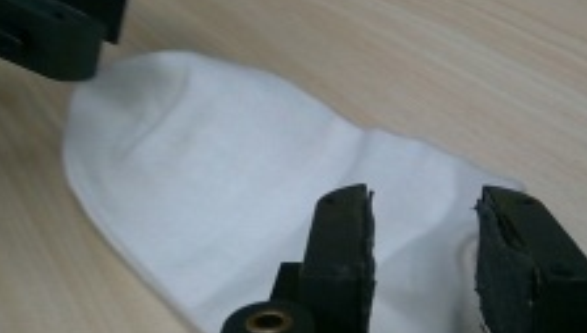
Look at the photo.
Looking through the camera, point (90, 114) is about twenty-three centimetres away.
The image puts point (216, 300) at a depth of eighteen centimetres.
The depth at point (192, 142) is twenty-one centimetres.
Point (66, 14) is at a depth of eighteen centimetres.
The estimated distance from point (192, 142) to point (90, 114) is five centimetres.
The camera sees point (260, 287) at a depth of seventeen centimetres.
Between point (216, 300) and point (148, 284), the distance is three centimetres.
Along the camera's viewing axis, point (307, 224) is eighteen centimetres out.
